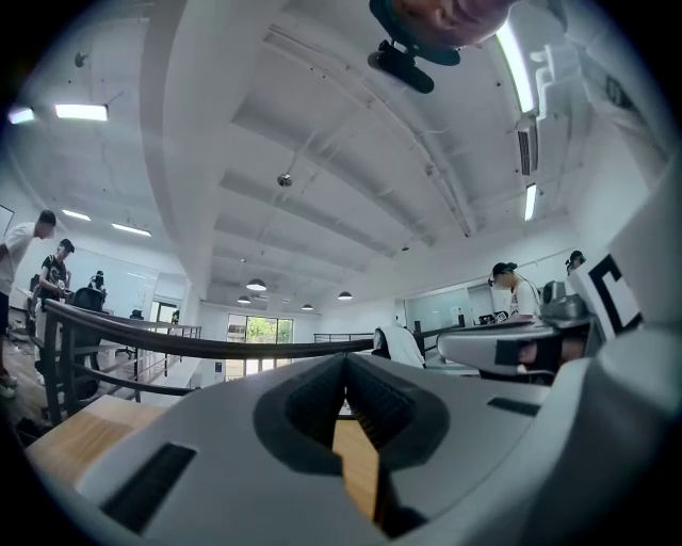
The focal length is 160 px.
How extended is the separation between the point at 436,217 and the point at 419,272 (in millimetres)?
2064

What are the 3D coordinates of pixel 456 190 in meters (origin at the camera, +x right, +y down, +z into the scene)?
(2.323, -1.645, 2.602)

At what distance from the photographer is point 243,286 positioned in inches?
260.13

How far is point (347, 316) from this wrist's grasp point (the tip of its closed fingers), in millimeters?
6972

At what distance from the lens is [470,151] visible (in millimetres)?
1805

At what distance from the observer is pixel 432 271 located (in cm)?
482.2

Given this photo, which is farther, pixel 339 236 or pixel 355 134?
pixel 339 236

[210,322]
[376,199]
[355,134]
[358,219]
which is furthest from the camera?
[210,322]

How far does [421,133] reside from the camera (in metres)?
1.649

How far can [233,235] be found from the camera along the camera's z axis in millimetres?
4089

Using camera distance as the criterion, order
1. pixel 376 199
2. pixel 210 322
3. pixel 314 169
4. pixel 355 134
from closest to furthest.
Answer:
pixel 355 134 → pixel 314 169 → pixel 376 199 → pixel 210 322

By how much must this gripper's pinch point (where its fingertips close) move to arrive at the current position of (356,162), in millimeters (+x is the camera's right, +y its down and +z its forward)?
(262, -1913, 2295)

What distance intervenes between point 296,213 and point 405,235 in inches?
124.98

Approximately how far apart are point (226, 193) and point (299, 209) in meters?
1.693

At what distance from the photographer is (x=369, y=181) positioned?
9.187ft

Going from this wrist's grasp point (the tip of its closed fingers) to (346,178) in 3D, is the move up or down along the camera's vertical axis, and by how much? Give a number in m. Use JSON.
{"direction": "up", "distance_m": 1.720}

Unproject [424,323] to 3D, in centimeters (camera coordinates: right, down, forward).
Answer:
(313.3, 191.3, 544.0)

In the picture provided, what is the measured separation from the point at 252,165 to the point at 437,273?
5592 mm

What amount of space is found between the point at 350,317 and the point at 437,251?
4.294 metres

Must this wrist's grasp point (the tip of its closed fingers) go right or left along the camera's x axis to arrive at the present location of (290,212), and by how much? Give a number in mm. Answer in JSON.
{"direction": "left", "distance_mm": 1137}

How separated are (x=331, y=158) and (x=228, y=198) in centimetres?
247.9

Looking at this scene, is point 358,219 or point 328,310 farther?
point 328,310

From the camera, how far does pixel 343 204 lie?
135.87 inches

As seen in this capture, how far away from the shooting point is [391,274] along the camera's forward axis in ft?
19.197

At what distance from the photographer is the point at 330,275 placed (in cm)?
688.6

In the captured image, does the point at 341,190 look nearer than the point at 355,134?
No

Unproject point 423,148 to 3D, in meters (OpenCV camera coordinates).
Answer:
(1.159, -1.728, 1.769)
